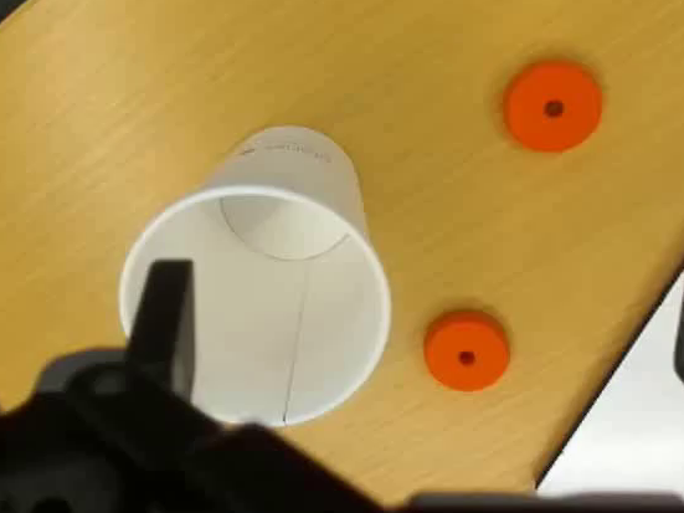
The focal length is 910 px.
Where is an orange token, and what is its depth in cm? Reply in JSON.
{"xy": [554, 92], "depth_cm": 35.5}
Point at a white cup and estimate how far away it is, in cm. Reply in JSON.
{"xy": [267, 229], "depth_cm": 40.0}
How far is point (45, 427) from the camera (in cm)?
11.3
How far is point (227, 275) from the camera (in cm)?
38.4
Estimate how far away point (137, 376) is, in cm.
11.7
